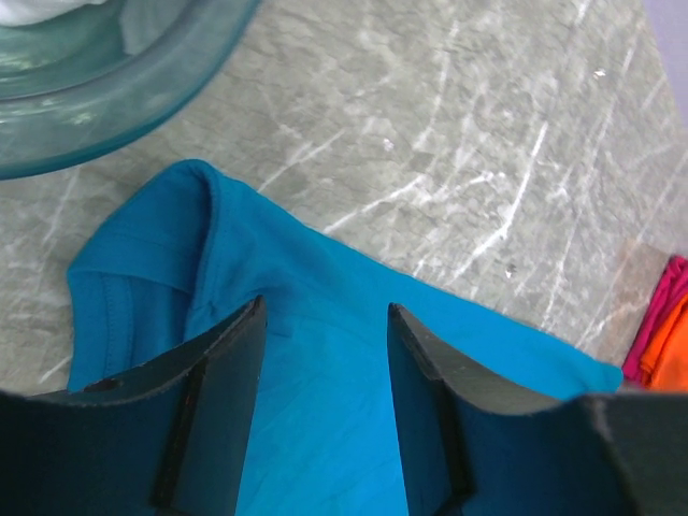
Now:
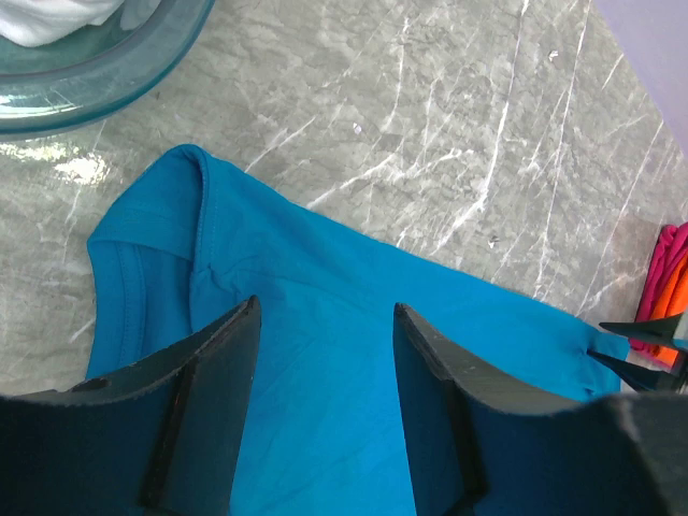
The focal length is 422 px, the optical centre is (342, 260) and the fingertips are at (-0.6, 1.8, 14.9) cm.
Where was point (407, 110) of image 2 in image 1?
[444, 126]
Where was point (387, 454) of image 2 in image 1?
[380, 488]
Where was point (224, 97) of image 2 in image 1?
[243, 101]
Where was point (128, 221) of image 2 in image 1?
[118, 248]
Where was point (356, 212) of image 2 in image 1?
[376, 238]
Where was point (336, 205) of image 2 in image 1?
[355, 230]
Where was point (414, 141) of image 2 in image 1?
[446, 161]
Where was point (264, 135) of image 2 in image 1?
[286, 149]
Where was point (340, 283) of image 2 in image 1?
[350, 316]
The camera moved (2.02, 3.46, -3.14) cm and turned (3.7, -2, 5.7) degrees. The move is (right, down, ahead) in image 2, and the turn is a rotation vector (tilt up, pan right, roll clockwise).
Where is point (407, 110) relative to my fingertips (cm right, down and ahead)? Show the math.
Same point in image 1: (444, 126)
Lens distortion: small
With the camera's turn undone = (444, 126) rotated by (-3.7, 2, -5.7) degrees = (445, 144)
Disparity in x = 445 − 407 = 38 px
Pixels from centre = 445 − 342 = 103 px
Depth = (focal length × move right − pixels from centre × move ahead) ÷ disparity = (422 × 2.02 − 103 × (-3.14)) ÷ 38 = (852.44 − (-323.42)) ÷ 38 = 1175.86 ÷ 38 = 30.9 cm
Right of the camera ≈ 4.9 cm
Down from the camera ≈ -11.1 cm
Offset = (right, down, depth) − fingertips = (4.9, -11.1, 30.9) − (-0.6, 1.8, 14.9) = (5.5, -12.9, 16.0) cm
Between the fingers? no
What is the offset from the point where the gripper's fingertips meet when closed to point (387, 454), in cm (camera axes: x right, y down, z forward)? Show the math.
Same point in image 1: (380, 488)
Lens distortion: small
With the camera's turn undone = (380, 488) rotated by (-3.7, 2, -5.7) degrees = (421, 520)
Disparity in y = 520 − 454 = 66 px
Pixels from centre = 520 − 260 = 260 px
Depth = (focal length × move down − pixels from centre × move ahead) ÷ disparity = (422 × 3.46 − 260 × (-3.14)) ÷ 66 = (1460.12 − (-816.4)) ÷ 66 = 2276.52 ÷ 66 = 34.5 cm
Right of the camera = (x − centre x) × depth ÷ focal length = (387 − 342) × 34.5 ÷ 422 = 3.7 cm
Down from the camera = (y − centre y) × depth ÷ focal length = (454 − 260) × 34.5 ÷ 422 = 15.9 cm
Offset = (right, down, depth) − fingertips = (3.7, 15.9, 34.5) − (-0.6, 1.8, 14.9) = (4.3, 14.1, 19.6) cm
Between the fingers? no
